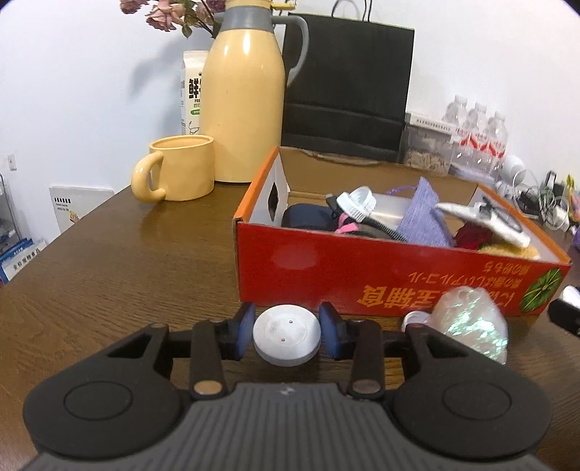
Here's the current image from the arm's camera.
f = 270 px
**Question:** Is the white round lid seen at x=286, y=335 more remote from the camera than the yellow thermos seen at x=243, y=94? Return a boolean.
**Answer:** False

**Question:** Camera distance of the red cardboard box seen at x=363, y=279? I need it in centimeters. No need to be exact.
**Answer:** 17 centimeters.

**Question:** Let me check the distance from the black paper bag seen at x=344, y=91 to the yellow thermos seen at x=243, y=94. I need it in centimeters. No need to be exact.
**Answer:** 22 centimeters.

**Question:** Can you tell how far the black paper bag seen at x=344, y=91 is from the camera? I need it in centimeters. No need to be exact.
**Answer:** 46 centimeters.

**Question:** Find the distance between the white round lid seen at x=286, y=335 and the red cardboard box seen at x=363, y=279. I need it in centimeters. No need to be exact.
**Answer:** 7 centimeters.

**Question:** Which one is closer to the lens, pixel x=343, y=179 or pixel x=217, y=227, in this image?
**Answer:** Pixel x=217, y=227.

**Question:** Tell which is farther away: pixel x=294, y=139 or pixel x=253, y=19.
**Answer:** Pixel x=294, y=139.

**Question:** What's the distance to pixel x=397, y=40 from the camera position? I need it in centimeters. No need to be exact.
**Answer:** 38 centimeters.

